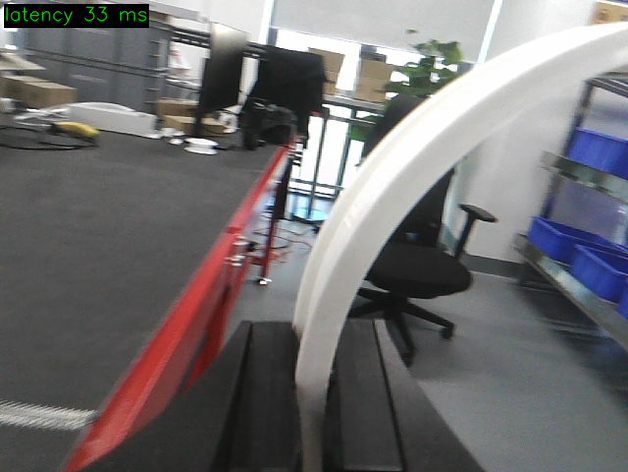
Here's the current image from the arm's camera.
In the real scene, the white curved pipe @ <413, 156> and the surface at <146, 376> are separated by 1.9 ft, point to point.
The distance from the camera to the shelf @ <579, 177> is 8.0 ft.
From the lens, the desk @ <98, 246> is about 3.0 ft away.
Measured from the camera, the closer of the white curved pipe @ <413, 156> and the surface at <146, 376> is the white curved pipe @ <413, 156>.
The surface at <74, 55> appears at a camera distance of 7.1 ft.
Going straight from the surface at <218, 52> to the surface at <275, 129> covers 1.7 ft.
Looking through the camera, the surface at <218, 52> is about 5.9 ft away.
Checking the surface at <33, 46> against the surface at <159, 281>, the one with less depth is the surface at <159, 281>.
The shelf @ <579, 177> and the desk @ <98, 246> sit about 7.5 ft from each other.
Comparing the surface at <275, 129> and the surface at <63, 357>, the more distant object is the surface at <275, 129>.
